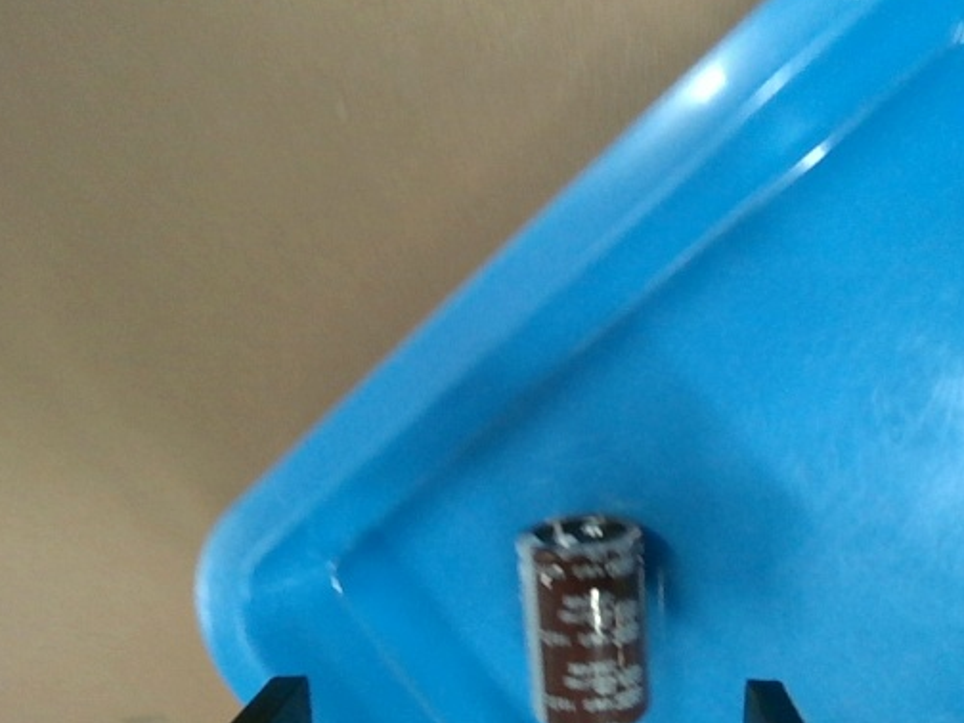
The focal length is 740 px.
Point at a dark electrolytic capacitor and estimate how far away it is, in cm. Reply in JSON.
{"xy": [582, 565], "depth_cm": 16.5}
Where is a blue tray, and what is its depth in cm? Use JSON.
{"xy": [842, 328], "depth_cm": 16.6}
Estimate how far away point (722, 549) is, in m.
0.183
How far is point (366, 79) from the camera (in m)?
0.186
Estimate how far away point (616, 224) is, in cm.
14.5
